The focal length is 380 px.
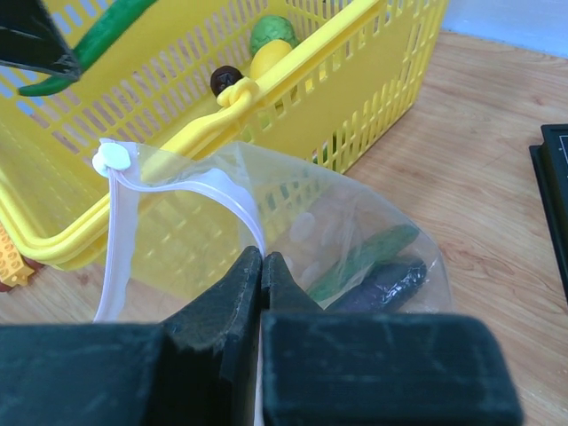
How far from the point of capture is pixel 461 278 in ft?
1.28

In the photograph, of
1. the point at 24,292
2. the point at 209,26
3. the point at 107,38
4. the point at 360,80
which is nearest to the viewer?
the point at 107,38

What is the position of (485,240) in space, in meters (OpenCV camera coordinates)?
(0.214, 0.030, 0.406)

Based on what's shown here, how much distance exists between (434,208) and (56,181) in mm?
393

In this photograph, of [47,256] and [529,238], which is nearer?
[47,256]

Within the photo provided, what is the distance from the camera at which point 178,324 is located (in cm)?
7.7

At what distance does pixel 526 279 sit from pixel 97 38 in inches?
17.67

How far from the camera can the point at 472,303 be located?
0.38 meters

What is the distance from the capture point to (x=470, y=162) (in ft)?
1.50

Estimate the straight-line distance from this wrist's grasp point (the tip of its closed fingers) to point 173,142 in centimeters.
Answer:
10.3

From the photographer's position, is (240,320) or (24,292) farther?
(24,292)

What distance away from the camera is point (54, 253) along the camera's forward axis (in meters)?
0.20

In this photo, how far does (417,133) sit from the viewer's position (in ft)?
1.61

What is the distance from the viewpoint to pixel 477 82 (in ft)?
1.69

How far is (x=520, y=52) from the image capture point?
1.734ft

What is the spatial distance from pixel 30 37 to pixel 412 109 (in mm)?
430

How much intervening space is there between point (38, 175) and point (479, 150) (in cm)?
47.0

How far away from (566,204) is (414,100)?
0.21m

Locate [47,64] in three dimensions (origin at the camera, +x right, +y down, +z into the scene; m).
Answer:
(-0.176, -0.111, 0.278)

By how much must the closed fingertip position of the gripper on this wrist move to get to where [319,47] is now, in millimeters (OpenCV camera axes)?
(31, -126, 100)

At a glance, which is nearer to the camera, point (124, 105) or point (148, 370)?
point (148, 370)

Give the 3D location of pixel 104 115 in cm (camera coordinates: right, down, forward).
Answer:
(-23.2, -12.5, 48.4)

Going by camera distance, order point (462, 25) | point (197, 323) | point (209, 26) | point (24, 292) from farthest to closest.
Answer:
point (462, 25)
point (209, 26)
point (24, 292)
point (197, 323)

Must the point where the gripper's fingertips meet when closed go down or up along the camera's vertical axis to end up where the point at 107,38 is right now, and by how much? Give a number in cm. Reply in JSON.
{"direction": "up", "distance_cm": 15.8}

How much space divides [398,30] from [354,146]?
0.13 meters

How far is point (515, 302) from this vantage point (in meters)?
0.37

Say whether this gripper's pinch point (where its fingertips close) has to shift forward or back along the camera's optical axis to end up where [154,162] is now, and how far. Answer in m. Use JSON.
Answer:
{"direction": "forward", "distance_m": 0.021}
